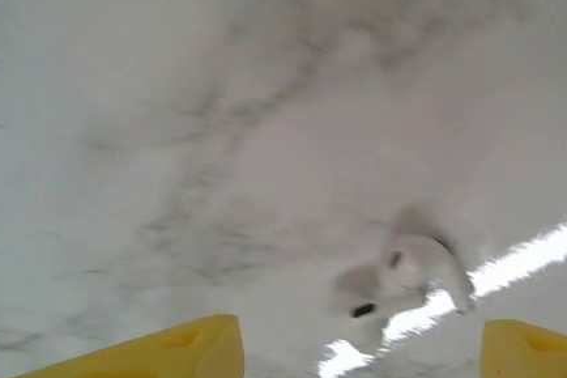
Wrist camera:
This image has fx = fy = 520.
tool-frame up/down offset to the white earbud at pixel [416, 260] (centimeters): down 3.6
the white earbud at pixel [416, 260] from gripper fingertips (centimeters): 7.8
